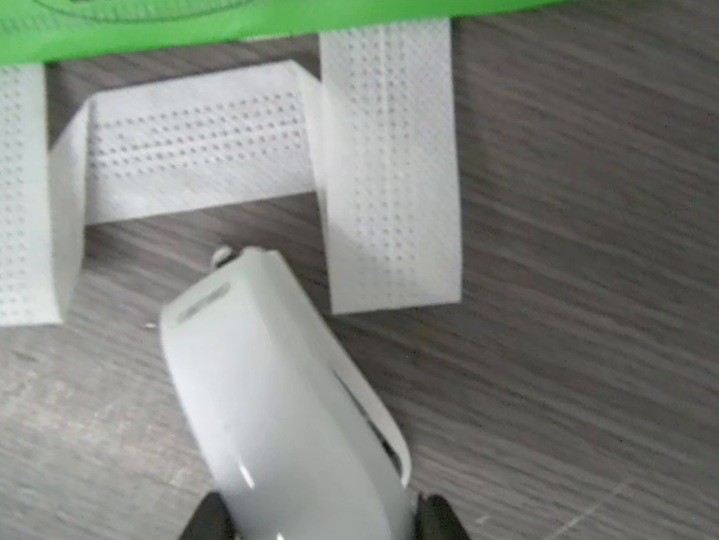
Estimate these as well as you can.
**Question:** Could you estimate how far the white stapler at x=280, y=443 is from the camera, in inches?
**Answer:** 3.5

**Question:** Could you estimate how far the spot at pixel x=345, y=282 is from the camera, in inches?
**Answer:** 4.4

**Question:** Could you estimate how far the spot at pixel x=696, y=72 is from the camera, in inches?
**Answer:** 4.1

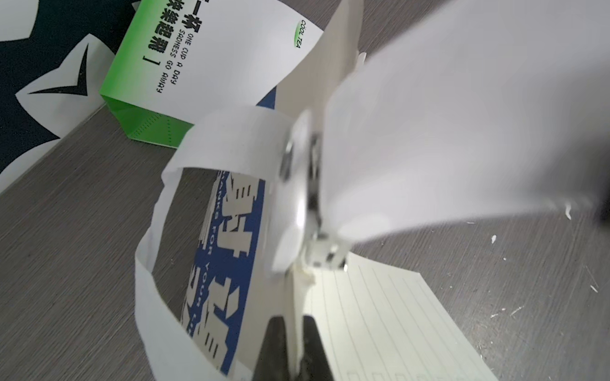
**Question:** Could you estimate how far the spot at pixel x=53, y=70 is from the camera, in inches?
**Answer:** 12.9

**Question:** Could you estimate how far the spot at pixel x=299, y=30 is from the camera, in inches?
**Answer:** 15.4

**Question:** Could you estimate how far the spot at pixel x=280, y=307 is from the camera, in inches?
**Answer:** 3.5

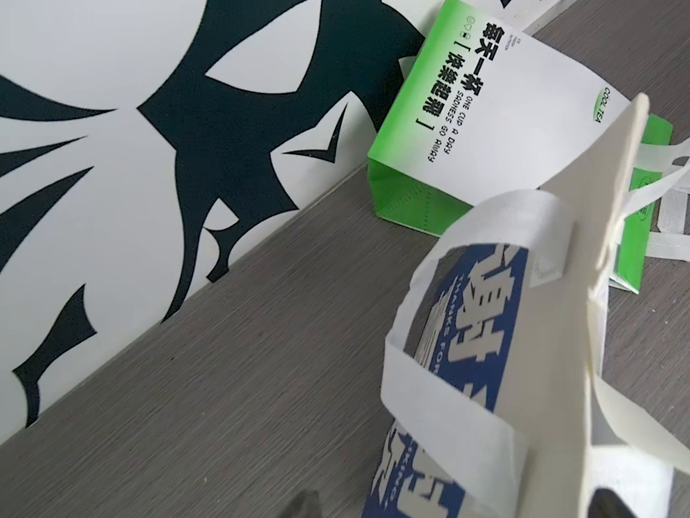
**Question:** Could you estimate how far the spot at pixel x=36, y=368 is from the camera, in inches?
**Answer:** 18.6

**Question:** Could you estimate how far the spot at pixel x=40, y=446 is from the camera, in inches?
**Answer:** 19.1

**Question:** Could you estimate how far the spot at pixel x=549, y=162 is from the camera, in inches?
**Answer:** 15.1

